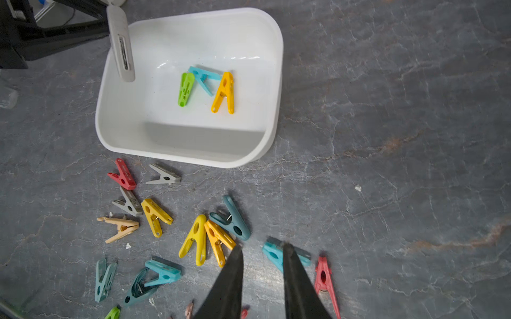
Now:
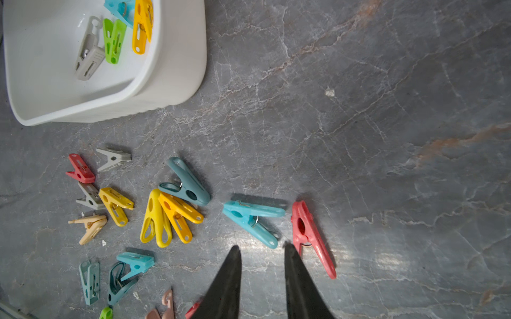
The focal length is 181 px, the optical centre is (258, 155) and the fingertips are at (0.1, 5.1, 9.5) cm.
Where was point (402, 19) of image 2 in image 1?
[411, 159]
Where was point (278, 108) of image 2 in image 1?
[319, 185]
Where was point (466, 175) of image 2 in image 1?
[432, 268]
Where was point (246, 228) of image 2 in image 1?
[278, 267]
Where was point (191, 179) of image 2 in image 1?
[239, 217]
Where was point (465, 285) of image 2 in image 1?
out of view
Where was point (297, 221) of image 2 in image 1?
[320, 272]
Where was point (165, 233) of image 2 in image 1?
[202, 254]
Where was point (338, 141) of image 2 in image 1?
[358, 222]
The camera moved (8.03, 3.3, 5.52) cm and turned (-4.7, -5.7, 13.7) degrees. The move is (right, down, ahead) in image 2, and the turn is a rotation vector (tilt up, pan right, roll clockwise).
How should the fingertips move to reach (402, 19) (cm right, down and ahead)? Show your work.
In image 1: (411, 159)
Lens distortion: small, but non-square pixels can throw off triangulation
Depth by eye ≈ 11.8 cm
Right of the camera ≈ 9.4 cm
Down from the camera ≈ -8.3 cm
Offset = (right, down, depth) - fingertips = (9.4, -8.3, 11.8) - (0.1, 5.1, 9.5) = (9.3, -13.4, 2.3) cm
Between the fingers? no
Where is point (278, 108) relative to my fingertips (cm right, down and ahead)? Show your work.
In image 1: (319, 185)
Lens distortion: small
Without the rotation = (319, 185) rotated by (4.7, 5.7, -13.7) degrees = (343, 153)
Shift in x = 343 - 278 = 65 px
Pixels from centre = 343 - 258 = 85 px
Depth = (focal length * move right - pixels from centre * move ahead) / shift = (181 * 8.03 - 85 * 5.52) / 65 = (1453.43 - 469.2) / 65 = 984.23 / 65 = 15.1 cm
Right of the camera ≈ 1.7 cm
Down from the camera ≈ -3.6 cm
Offset = (right, down, depth) - fingertips = (1.7, -3.6, 15.1) - (0.1, 5.1, 9.5) = (1.6, -8.7, 5.6) cm
Between the fingers? no
